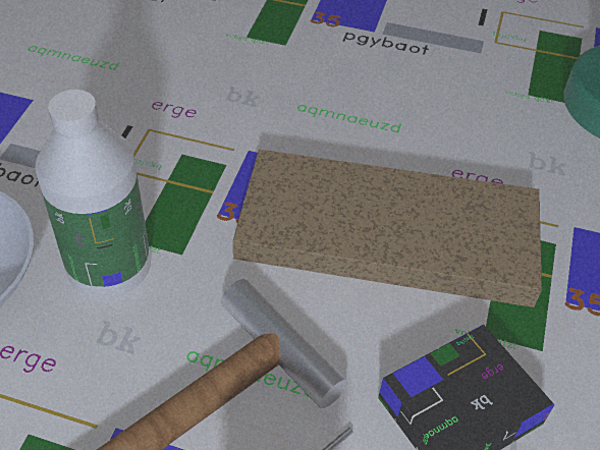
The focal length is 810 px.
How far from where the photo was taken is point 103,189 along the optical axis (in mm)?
534

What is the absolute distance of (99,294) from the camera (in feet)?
2.02

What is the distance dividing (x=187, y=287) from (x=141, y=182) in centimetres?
12.1

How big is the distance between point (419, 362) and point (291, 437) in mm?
101

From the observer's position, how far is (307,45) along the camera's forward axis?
0.83m

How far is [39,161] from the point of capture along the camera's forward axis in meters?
0.54

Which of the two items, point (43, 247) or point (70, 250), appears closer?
point (70, 250)

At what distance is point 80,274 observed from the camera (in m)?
0.60

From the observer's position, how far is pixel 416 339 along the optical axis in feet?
2.00

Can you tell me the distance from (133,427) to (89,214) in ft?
0.47

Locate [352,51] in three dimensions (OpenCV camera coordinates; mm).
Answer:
(53, -175, 825)

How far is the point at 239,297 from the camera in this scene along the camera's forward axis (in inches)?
23.42

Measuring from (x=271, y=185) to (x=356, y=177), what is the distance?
0.07 m

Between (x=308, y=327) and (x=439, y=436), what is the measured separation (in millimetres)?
132

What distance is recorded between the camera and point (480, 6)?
0.88m

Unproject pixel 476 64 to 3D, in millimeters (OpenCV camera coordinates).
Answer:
(174, -159, 818)

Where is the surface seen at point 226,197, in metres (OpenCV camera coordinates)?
(-0.063, -0.024, 0.692)

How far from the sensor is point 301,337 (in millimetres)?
577

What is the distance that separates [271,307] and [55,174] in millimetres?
180
